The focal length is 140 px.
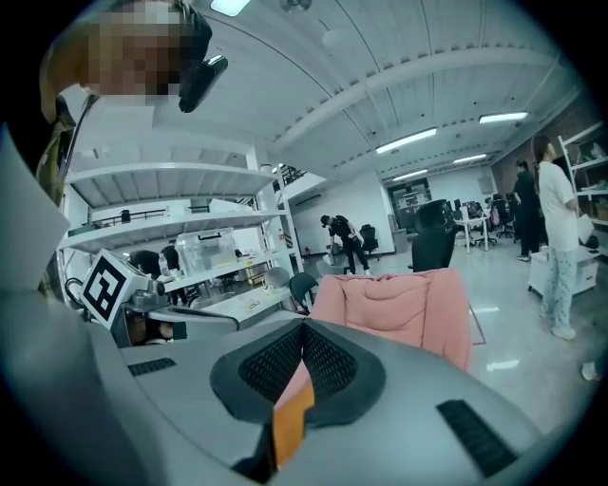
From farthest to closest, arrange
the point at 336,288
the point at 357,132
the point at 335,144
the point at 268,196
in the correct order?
the point at 335,144 > the point at 357,132 > the point at 268,196 > the point at 336,288

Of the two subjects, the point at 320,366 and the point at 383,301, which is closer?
the point at 320,366

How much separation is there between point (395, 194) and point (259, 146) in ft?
15.450

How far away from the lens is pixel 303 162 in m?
2.837

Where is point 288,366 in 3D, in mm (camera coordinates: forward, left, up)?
(79, 12, -81)

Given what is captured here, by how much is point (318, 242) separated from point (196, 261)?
455.7cm

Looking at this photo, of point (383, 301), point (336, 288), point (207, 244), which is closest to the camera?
point (383, 301)

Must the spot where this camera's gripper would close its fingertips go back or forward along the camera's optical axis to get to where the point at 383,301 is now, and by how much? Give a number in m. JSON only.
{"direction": "forward", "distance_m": 0.421}

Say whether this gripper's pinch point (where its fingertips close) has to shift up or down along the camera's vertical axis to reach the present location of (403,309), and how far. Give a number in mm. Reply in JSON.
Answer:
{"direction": "down", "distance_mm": 195}

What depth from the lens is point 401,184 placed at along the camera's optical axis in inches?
170.39

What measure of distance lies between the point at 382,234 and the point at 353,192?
5.438 ft

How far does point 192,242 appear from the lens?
824 millimetres

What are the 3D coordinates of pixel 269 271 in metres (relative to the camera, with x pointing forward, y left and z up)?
(1.566, 0.407, -0.278)

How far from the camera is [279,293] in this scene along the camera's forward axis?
1.376m

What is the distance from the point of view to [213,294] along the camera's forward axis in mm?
2957

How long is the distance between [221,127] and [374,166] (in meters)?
4.207

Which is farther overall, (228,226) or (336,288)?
(228,226)

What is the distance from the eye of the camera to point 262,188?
167.3cm

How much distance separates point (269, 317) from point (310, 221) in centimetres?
396.8

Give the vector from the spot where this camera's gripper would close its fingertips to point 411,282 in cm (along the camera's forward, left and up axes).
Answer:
(37.7, -42.8, -9.0)

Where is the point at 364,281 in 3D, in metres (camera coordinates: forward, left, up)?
(0.627, -0.271, -0.163)

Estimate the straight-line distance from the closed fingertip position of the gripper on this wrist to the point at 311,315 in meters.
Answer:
0.603

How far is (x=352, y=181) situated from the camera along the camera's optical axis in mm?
4364

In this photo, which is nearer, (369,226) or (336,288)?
(336,288)

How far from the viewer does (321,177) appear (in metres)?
3.469

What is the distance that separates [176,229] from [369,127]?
327.8cm

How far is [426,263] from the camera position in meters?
0.628
